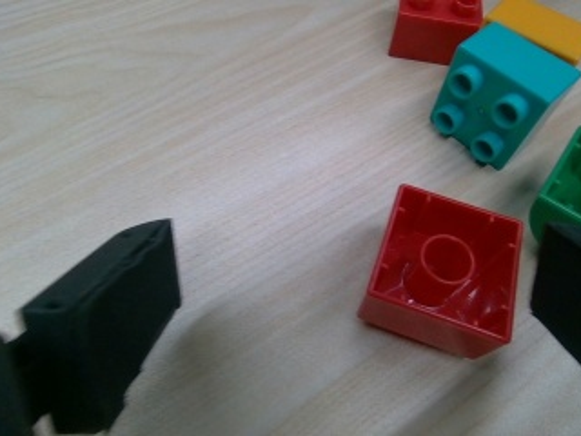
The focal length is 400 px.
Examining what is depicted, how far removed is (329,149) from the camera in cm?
13.6

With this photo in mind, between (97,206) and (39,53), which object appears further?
(39,53)

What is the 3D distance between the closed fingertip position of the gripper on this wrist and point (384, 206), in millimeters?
20

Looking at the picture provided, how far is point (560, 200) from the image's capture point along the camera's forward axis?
11.1 centimetres

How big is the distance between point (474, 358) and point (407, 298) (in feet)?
0.078

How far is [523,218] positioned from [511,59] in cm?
4.9

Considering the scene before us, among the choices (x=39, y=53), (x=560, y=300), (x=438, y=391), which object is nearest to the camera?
(x=560, y=300)

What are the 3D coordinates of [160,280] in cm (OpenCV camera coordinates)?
(-2.6, 1.2, 8.0)

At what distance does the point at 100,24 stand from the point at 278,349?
0.155 metres

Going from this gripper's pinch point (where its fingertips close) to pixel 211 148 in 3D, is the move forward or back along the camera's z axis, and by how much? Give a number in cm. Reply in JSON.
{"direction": "forward", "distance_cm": 2.5}

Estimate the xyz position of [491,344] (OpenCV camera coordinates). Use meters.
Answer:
(0.046, 0.029, 0.087)

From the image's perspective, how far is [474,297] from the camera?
98mm

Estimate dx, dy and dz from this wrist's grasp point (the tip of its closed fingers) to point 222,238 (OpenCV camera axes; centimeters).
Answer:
(-3.8, -0.1, 0.8)

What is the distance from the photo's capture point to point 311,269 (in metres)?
0.114

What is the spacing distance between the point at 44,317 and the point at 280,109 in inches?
4.23

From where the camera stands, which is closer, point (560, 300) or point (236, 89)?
point (560, 300)

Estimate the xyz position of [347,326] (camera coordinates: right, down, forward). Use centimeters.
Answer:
(1.6, 2.9, 10.6)

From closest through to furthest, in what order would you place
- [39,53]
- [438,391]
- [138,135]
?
[438,391] → [138,135] → [39,53]

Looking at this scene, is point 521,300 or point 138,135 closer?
point 521,300

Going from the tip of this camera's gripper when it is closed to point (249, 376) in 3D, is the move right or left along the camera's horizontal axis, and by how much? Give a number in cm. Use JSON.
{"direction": "left", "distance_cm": 2.8}

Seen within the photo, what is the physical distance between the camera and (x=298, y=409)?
0.315ft

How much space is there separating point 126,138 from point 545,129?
0.151 m

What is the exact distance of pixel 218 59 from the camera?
0.524 ft

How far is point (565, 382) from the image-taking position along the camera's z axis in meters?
0.097

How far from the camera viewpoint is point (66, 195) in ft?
0.425

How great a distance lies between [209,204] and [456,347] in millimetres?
82

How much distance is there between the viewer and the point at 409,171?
131 millimetres
